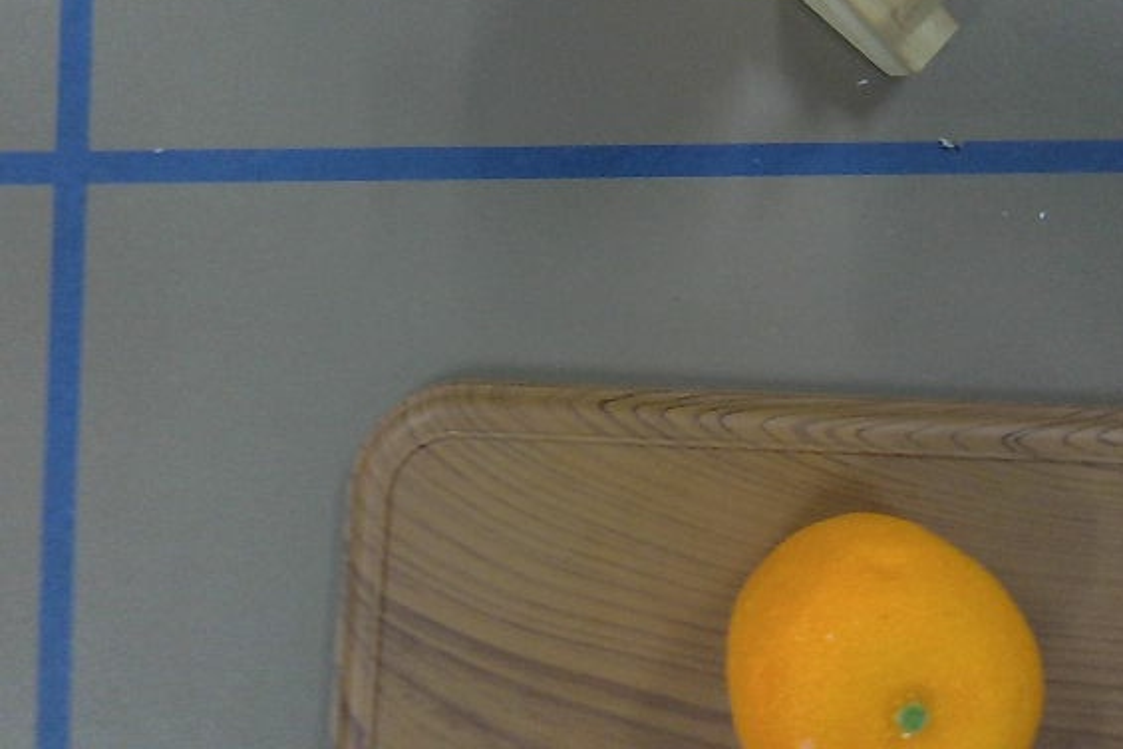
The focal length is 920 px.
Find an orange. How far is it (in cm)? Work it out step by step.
Location: (871, 638)
Endpoints: (730, 630), (1030, 630)
Apparent span = 1030 − 730 = 300 px
Real span ≈ 7.2 cm
Depth = focal length × real span / apparent span = 920 × 7.2 / 300 = 22.1 cm
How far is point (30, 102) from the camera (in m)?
0.283
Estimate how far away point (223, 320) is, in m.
0.280
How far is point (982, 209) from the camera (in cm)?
28.1
